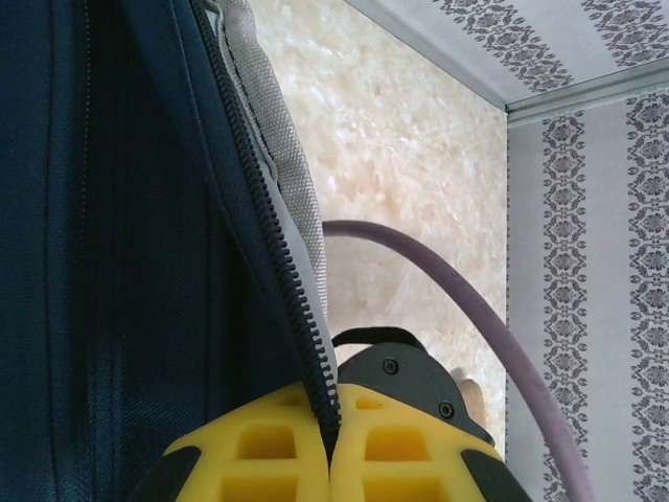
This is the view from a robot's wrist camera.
(1) how far between the spot at pixel (538,31) and the spot at pixel (473,404)
I need it in centimeters. Reply in plain English.
Solution: The segment joining the spot at pixel (538,31) and the spot at pixel (473,404) has a length of 53.3 cm.
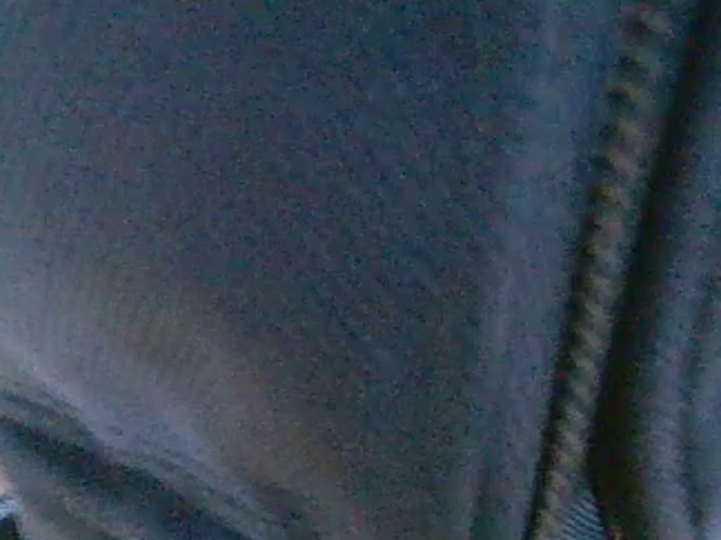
(2) how far between the spot at pixel (234,325) and the spot at pixel (165,272)
I need it in centimeters. Reply in plain English.
Solution: The segment joining the spot at pixel (234,325) and the spot at pixel (165,272) has a length of 0.7 cm.
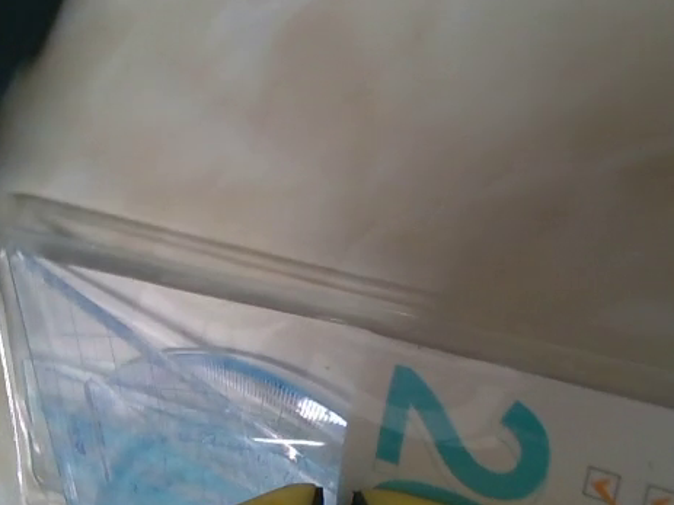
(3) how far between the spot at pixel (297,259) and the spot at pixel (101,383)
I need it in centimeters. Reply in plain English.
Solution: The segment joining the spot at pixel (297,259) and the spot at pixel (101,383) has a length of 6.6 cm.
